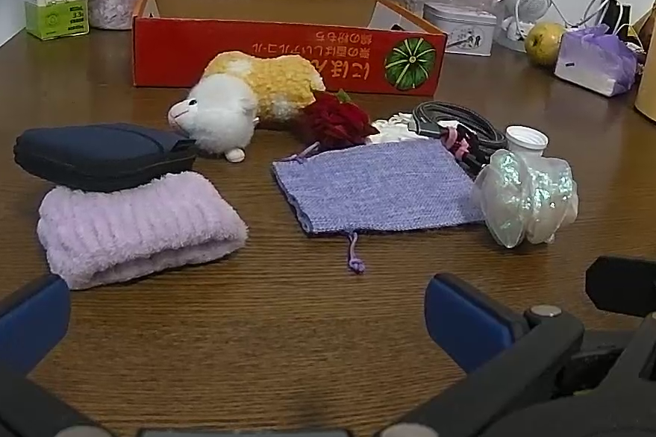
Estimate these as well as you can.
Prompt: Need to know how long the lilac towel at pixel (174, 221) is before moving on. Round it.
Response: approximately 10 cm

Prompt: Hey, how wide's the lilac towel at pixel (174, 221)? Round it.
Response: approximately 4 cm

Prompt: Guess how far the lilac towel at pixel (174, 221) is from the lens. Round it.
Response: approximately 27 cm

